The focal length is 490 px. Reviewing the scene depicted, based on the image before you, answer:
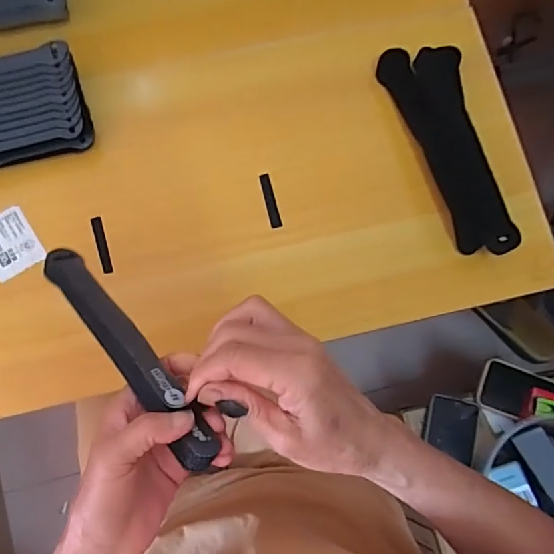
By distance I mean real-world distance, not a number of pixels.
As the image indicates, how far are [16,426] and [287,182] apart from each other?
0.726 meters

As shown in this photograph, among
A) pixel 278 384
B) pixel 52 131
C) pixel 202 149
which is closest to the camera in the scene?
pixel 278 384

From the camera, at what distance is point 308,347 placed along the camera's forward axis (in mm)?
263

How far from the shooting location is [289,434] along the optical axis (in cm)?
25.9

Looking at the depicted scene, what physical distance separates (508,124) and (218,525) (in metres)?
0.464

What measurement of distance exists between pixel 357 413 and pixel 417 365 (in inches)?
28.80

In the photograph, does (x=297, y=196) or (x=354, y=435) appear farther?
(x=297, y=196)

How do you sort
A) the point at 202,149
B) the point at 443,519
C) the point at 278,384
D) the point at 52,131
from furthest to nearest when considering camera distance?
the point at 202,149 > the point at 52,131 > the point at 443,519 > the point at 278,384

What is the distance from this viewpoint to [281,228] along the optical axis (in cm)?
47.1

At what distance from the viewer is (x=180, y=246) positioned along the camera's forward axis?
45.1 centimetres

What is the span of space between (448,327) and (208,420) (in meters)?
0.765

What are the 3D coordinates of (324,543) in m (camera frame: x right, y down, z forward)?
(0.033, 0.183, 0.322)

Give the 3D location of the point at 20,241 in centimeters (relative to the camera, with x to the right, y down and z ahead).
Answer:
(-23.6, -3.3, 43.0)

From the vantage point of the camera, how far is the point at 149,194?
0.466 m

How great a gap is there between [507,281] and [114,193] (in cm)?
37.7

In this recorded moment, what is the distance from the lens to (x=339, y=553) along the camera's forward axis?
307mm

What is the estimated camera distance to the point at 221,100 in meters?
0.510

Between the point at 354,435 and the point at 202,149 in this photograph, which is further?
the point at 202,149

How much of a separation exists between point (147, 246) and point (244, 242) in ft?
0.292

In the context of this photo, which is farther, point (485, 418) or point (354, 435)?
point (485, 418)

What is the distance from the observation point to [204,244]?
1.494 ft

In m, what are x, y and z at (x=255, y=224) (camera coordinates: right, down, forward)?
(-0.022, -0.047, 0.468)

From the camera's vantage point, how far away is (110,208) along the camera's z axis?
0.455 m
